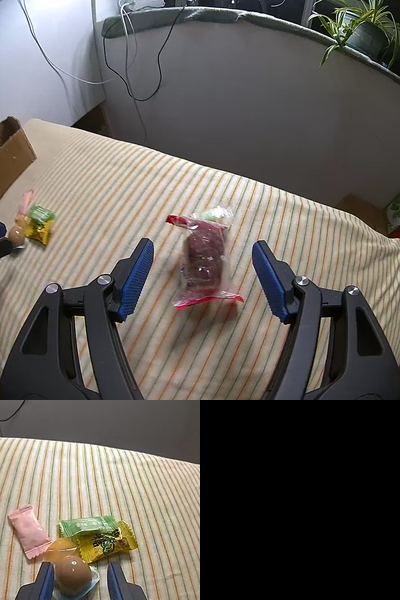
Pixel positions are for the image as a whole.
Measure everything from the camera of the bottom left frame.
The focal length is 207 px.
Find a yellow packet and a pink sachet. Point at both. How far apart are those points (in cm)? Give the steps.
Yellow packet: pixel (106, 543), depth ≈ 16.0 cm
Pink sachet: pixel (28, 532), depth ≈ 16.0 cm
Offset in the image plane ≈ 6.2 cm
Depth offset = 16.0 - 16.0 = 0.0 cm
Straight-line distance = √(offset in the image plane² + depth offset²) = √(6.2² + 0.0²) = 6.2 cm
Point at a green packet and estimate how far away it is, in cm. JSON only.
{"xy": [86, 524], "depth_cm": 16.9}
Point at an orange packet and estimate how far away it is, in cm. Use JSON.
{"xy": [63, 548], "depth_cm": 15.0}
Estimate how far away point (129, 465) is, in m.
0.254
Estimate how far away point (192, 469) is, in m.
0.285
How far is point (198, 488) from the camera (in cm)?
25.5
